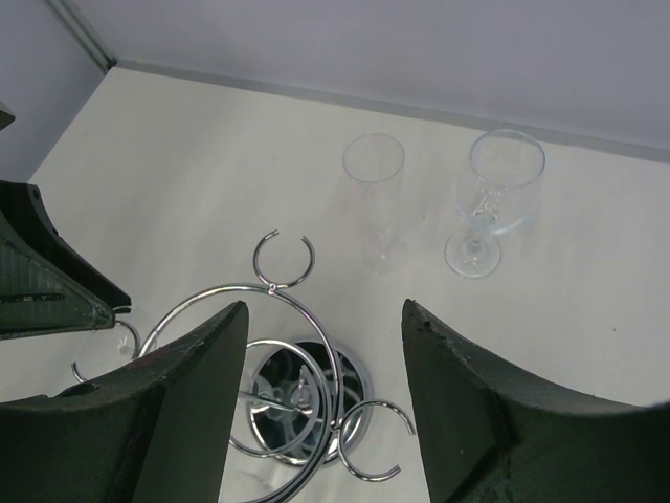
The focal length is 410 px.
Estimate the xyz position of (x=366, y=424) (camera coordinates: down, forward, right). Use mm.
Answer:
(188, 453, 35)

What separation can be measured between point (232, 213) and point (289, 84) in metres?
0.262

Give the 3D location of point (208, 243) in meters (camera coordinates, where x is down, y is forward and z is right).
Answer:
(-0.016, 0.589, -0.181)

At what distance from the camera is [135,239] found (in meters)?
0.611

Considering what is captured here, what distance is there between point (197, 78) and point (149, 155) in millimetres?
183

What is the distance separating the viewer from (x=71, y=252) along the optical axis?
12.07 inches

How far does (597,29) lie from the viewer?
0.452m

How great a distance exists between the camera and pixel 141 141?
69.3 cm

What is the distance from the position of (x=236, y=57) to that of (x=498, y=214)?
0.537 metres

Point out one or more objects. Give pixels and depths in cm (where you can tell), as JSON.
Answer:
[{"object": "tall flute", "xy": [374, 199], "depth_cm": 38.5}, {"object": "wine glass", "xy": [497, 199]}, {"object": "hoop", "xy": [274, 306]}]

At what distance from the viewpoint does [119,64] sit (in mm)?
804

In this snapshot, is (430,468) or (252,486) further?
(252,486)

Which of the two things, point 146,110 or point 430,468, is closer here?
point 430,468

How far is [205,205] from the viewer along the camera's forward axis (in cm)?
61.7

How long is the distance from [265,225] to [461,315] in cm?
29.2

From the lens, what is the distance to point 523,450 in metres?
0.057

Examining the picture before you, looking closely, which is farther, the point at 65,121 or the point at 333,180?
the point at 65,121

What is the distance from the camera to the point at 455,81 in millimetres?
579
